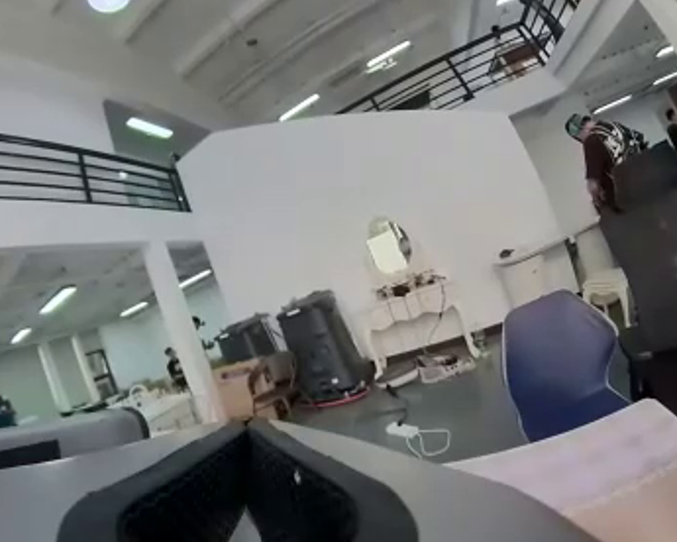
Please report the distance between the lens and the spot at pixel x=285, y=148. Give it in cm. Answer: 330.4 centimeters
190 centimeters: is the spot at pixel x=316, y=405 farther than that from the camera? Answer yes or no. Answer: Yes
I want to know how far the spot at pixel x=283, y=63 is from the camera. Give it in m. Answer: 5.660 meters
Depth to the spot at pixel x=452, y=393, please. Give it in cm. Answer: 218.9 centimeters
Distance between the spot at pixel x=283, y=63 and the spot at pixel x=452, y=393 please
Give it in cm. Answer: 665.3 centimeters
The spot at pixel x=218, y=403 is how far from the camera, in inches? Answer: 108.9 inches
